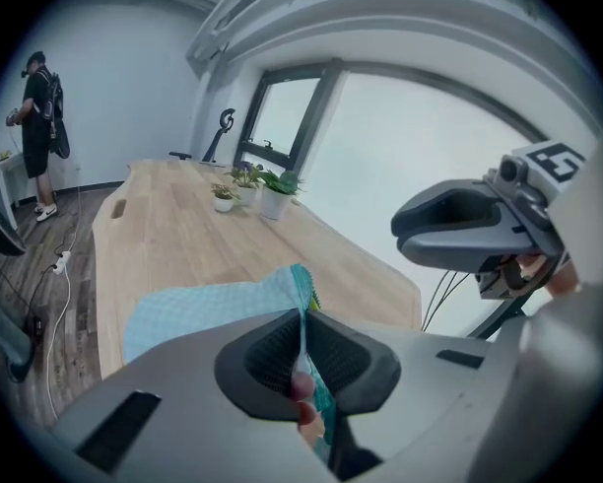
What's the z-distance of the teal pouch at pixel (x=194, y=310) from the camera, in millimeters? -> 163 mm
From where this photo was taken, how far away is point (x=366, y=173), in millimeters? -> 844 mm
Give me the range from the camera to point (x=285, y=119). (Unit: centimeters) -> 111.5 cm
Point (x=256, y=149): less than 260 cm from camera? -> yes
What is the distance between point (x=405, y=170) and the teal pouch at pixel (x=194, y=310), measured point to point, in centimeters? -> 103.5 cm
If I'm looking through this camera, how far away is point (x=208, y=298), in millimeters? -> 189 mm
